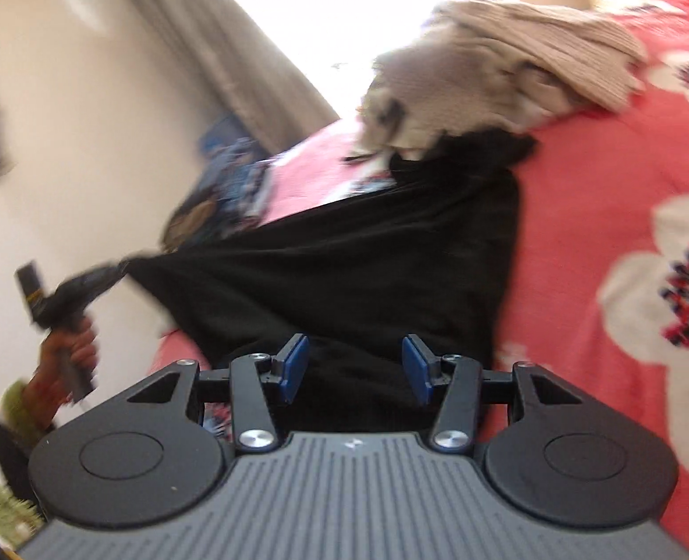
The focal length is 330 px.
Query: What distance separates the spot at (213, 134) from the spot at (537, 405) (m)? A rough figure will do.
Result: 2.05
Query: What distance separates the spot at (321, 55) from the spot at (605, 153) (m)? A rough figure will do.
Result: 2.27
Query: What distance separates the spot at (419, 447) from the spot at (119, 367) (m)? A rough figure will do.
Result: 1.45
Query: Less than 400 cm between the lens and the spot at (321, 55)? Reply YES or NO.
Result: YES.
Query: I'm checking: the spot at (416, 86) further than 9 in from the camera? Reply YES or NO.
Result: YES.
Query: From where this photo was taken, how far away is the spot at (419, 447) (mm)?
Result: 55
